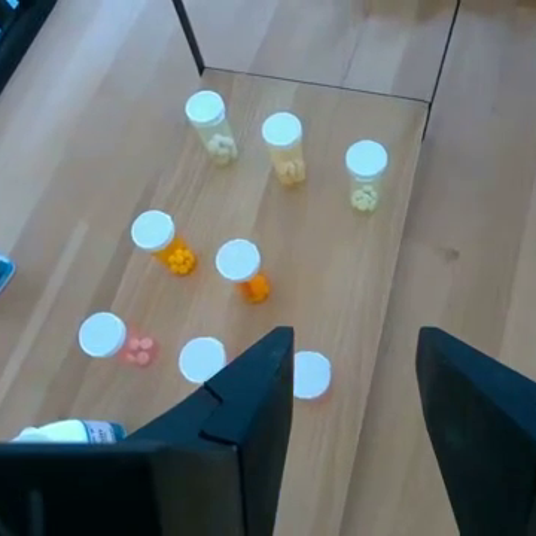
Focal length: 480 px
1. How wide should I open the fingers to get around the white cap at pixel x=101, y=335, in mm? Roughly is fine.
about 28 mm
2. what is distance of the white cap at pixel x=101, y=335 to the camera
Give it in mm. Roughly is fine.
about 287 mm
